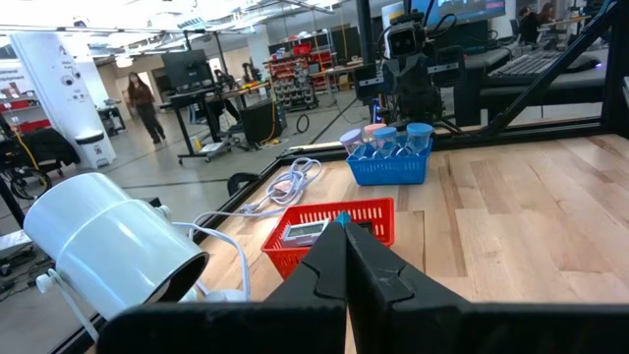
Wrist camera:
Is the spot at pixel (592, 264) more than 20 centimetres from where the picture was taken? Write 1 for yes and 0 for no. 1
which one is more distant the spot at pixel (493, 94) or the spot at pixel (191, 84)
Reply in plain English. Between the spot at pixel (493, 94) and the spot at pixel (191, 84), the greater distance from the camera belongs to the spot at pixel (191, 84).
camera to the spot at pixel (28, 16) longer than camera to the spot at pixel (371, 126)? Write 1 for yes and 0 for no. 1
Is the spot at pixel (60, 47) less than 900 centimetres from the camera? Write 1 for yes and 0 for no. 1
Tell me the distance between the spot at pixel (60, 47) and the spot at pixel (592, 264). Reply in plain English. The 3D distance between the spot at pixel (60, 47) and the spot at pixel (592, 264) comes to 567 centimetres.
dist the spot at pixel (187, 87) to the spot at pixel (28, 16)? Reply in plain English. The direct distance between the spot at pixel (187, 87) and the spot at pixel (28, 16) works out to 239 centimetres.
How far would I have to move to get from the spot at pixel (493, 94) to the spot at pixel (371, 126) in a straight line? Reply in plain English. The distance from the spot at pixel (493, 94) to the spot at pixel (371, 126) is 52 centimetres.
